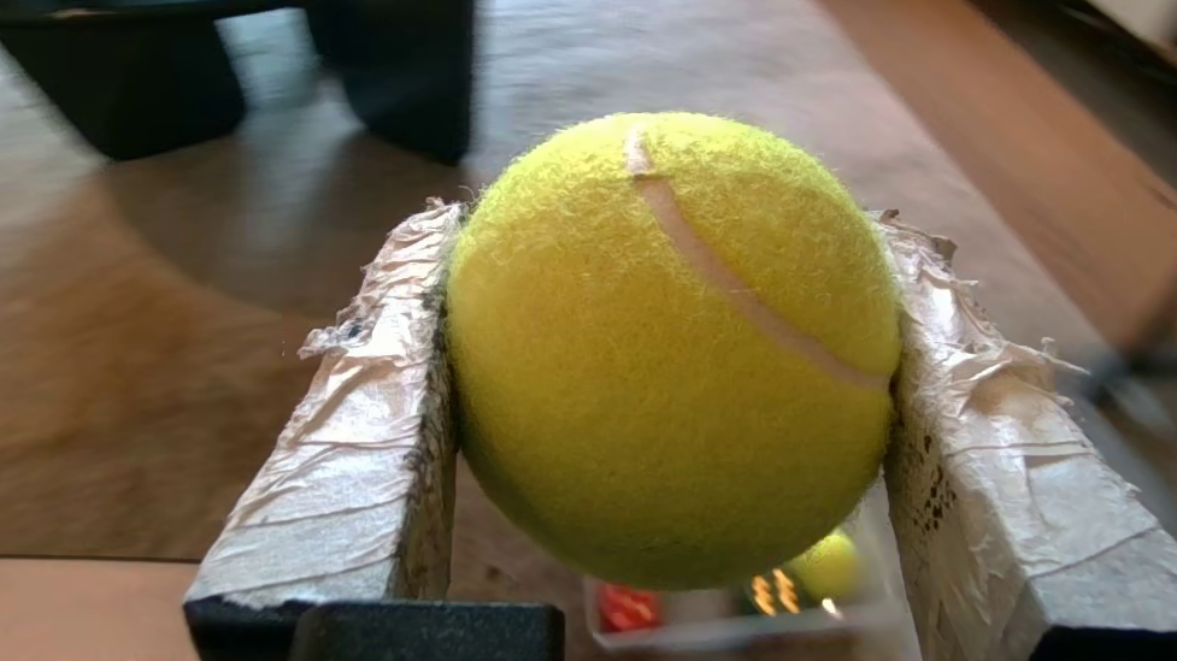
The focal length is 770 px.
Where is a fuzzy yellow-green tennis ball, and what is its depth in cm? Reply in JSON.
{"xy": [836, 572], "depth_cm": 71.0}
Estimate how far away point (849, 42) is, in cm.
138.6
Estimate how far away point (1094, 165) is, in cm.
118.0
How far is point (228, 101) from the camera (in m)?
1.154
